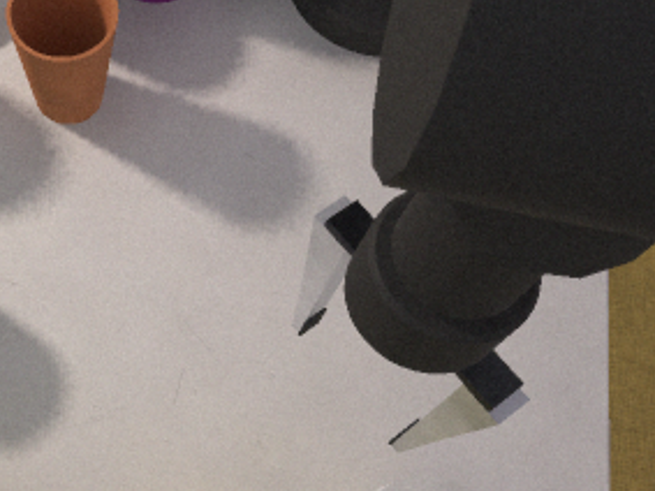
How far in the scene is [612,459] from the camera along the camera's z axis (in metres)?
1.56

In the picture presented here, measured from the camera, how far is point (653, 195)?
0.832 ft

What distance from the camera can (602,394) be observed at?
0.71 metres

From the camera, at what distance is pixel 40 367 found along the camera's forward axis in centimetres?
63.2

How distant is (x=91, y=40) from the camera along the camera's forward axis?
0.67m

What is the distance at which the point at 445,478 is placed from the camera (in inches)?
25.26

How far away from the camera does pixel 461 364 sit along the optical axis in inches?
16.70
